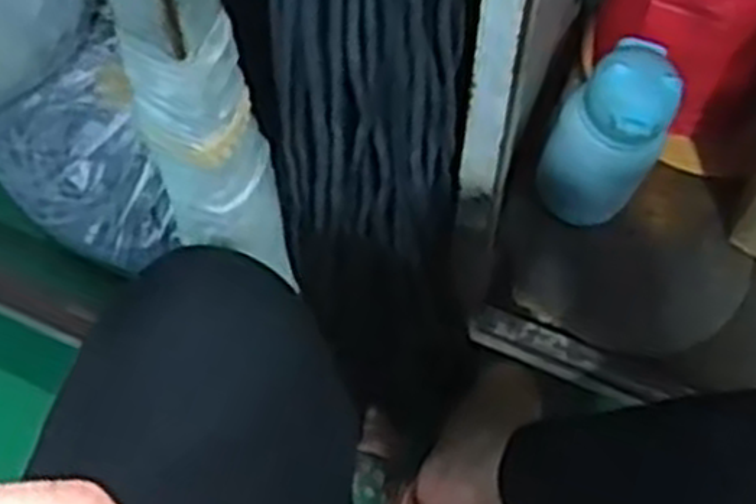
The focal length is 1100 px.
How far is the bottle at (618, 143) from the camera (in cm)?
86.1
